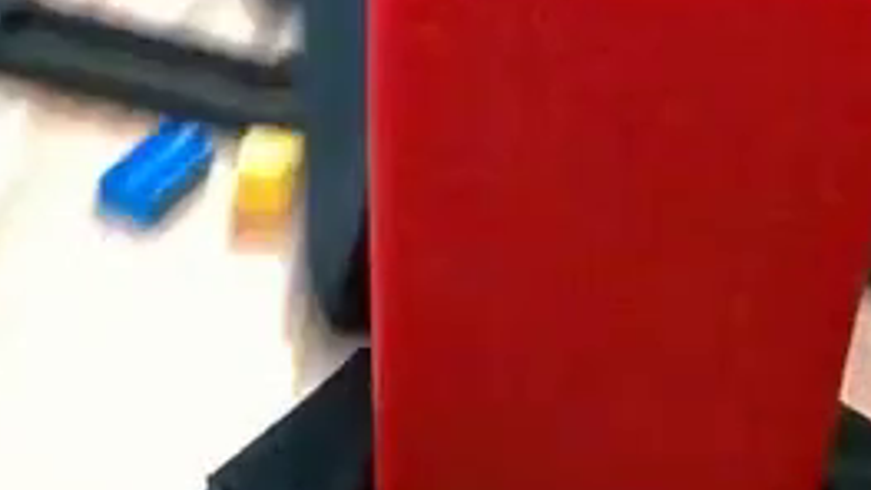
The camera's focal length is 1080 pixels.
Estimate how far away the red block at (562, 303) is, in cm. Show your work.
Actual size ≈ 3.1 cm
Opposite edges: (372, 293), (855, 319)
Size in pixels = √((855 - 372)² + (319 - 293)²) = 484 px
Depth = focal length · actual size / size in pixels = 1080 · 3.1 / 484 = 6.9 cm
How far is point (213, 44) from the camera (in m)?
0.68
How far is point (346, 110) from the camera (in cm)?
10.2
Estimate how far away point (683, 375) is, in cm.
6.9
